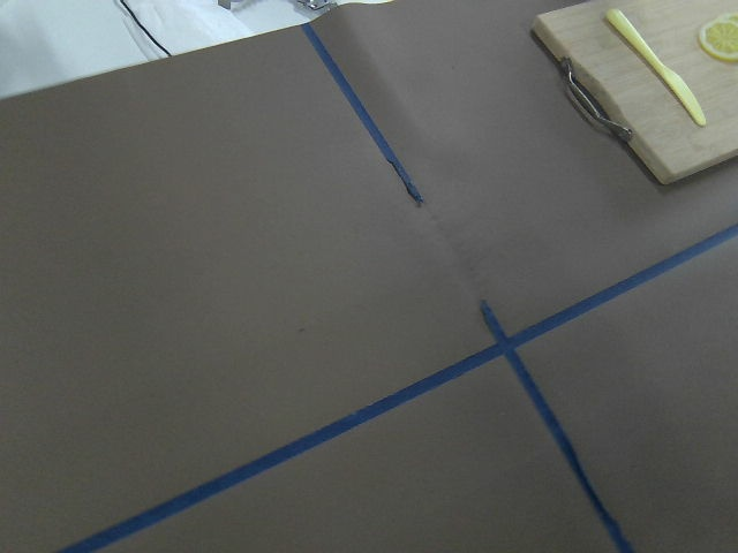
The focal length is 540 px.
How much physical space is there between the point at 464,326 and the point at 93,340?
10.64 inches

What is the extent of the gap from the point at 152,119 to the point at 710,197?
52.6cm

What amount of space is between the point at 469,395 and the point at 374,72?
1.015 feet

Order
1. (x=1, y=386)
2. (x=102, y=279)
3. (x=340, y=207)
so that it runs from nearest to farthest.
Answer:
(x=1, y=386) < (x=102, y=279) < (x=340, y=207)

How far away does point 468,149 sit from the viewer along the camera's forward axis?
49.9 centimetres

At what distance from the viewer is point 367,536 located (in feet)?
1.15

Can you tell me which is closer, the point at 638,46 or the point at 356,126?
the point at 356,126

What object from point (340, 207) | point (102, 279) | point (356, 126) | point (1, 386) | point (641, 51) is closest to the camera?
point (1, 386)

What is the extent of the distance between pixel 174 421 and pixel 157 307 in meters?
0.08

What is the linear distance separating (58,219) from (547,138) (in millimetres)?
434

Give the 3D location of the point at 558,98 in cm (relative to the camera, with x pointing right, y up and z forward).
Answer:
(19.3, 18.5, 54.8)

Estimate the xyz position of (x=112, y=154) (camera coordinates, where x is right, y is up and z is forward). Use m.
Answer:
(-0.207, 0.101, 0.432)

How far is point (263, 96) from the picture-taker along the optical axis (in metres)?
0.48

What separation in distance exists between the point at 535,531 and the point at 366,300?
0.665ft

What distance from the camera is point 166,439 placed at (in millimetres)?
352

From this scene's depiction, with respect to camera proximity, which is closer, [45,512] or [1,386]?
[45,512]

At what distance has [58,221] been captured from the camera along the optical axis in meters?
0.40

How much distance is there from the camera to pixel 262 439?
36.2 cm

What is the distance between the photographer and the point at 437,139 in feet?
1.62

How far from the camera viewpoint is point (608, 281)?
46.5 cm

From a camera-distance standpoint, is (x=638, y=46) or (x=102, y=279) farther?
(x=638, y=46)

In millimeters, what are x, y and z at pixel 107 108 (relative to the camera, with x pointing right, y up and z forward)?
(-220, 144, 450)

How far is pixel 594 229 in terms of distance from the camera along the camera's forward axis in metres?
0.49
